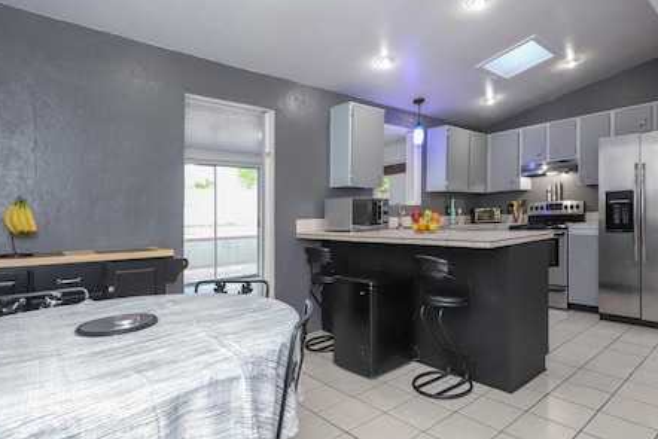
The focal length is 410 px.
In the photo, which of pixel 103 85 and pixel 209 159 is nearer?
pixel 103 85

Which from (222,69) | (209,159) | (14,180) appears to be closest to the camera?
(14,180)

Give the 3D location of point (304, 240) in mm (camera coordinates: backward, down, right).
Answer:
(-4195, 225, -219)

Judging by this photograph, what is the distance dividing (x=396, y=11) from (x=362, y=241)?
1806 mm

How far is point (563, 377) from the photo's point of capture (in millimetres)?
2626

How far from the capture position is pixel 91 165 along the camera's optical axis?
3163mm

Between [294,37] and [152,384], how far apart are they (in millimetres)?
3043

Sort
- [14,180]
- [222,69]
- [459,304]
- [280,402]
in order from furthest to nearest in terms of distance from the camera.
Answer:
[222,69] > [14,180] > [459,304] > [280,402]

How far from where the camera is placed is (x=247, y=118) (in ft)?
17.2

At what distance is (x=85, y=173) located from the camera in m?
3.14

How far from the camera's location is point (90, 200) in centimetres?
314

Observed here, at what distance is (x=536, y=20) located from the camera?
3473 millimetres

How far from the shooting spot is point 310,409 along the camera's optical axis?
2.41m

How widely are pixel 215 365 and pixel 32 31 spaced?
9.64 ft

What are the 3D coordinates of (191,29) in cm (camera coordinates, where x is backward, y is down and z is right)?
(-325, -136, -96)

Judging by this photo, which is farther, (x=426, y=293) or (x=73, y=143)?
(x=73, y=143)

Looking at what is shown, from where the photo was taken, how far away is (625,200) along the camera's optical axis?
12.9 feet

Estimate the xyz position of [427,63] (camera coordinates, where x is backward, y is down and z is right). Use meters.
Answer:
(-3.99, -1.50, 0.99)

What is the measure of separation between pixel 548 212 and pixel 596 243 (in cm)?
79

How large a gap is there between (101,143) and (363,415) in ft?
8.60

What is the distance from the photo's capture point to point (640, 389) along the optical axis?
2352mm

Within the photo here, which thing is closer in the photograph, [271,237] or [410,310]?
[410,310]

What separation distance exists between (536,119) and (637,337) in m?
3.22
